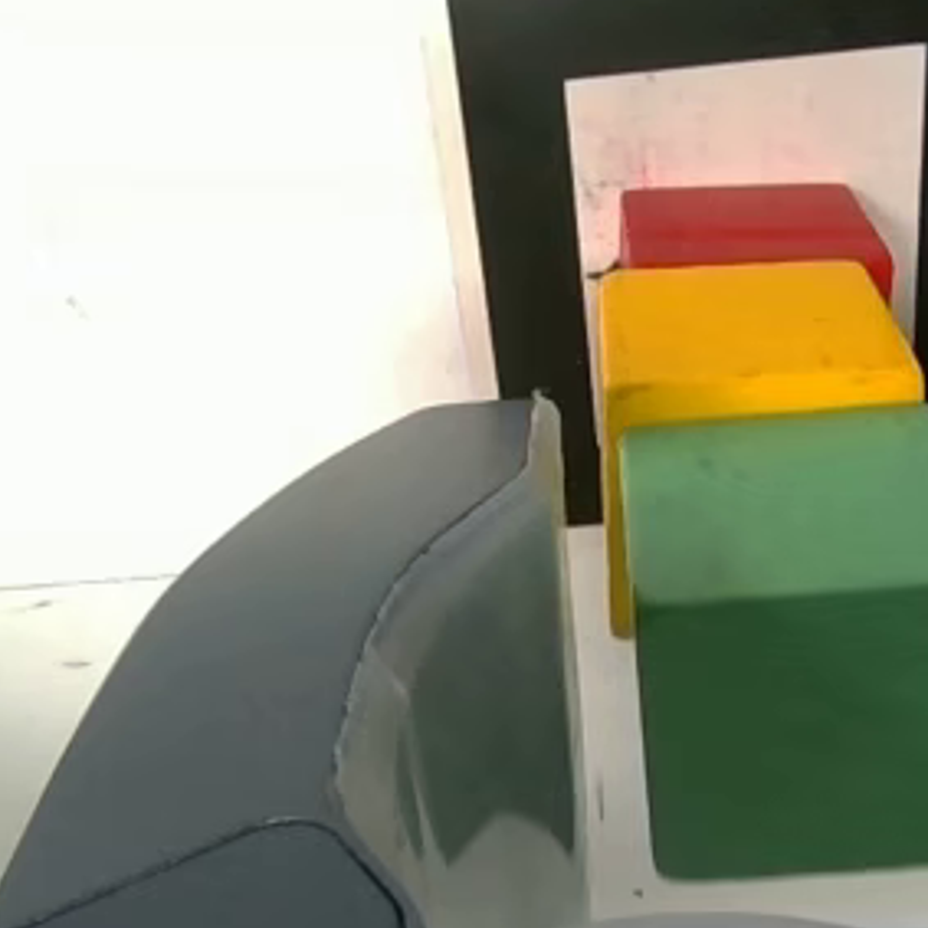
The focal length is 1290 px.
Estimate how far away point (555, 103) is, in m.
0.220
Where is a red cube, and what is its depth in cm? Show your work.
Position in the image: (801, 221)
Edges: (622, 211), (886, 246)
Apparent size = √((886 - 622)² + (246 - 211)²) = 266 px
True size ≈ 4.5 cm
Distance = focal length · true size / apparent size = 1290 · 4.5 / 266 = 21.8 cm
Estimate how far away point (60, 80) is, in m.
0.218
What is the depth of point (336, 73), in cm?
21.8
